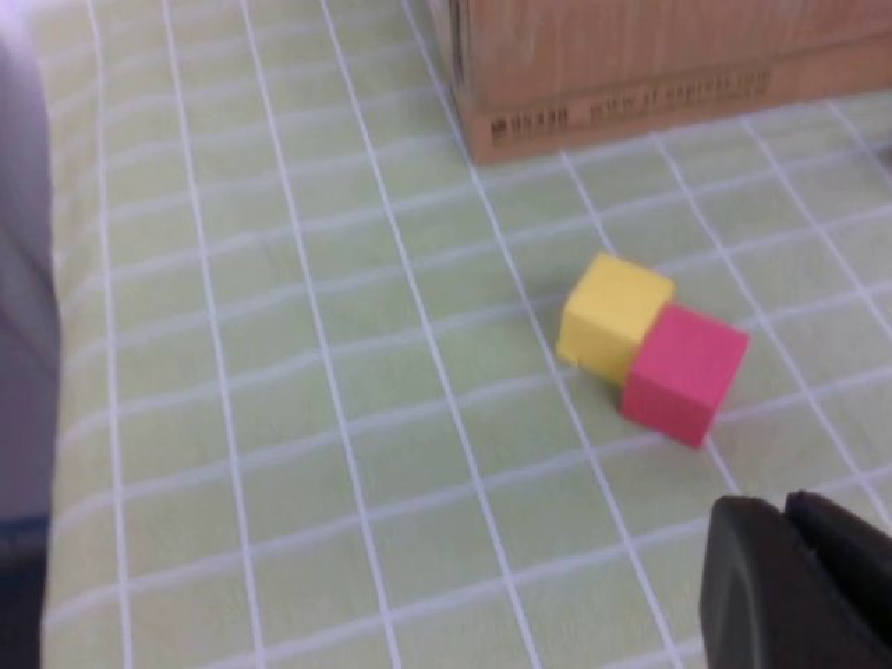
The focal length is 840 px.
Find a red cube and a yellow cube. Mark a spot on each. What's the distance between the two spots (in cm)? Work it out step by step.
Red cube: pixel (689, 358), depth ≈ 33.4 cm
Yellow cube: pixel (611, 310), depth ≈ 35.0 cm
Difference across the image ≈ 3.4 cm
Depth difference = 35.0 - 33.4 = 1.6 cm
Distance = √(difference across the image² + depth difference²) = √(3.4² + 1.6²) = 3.8 cm
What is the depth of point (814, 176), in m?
0.432
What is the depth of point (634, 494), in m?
0.342
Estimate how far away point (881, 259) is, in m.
0.399
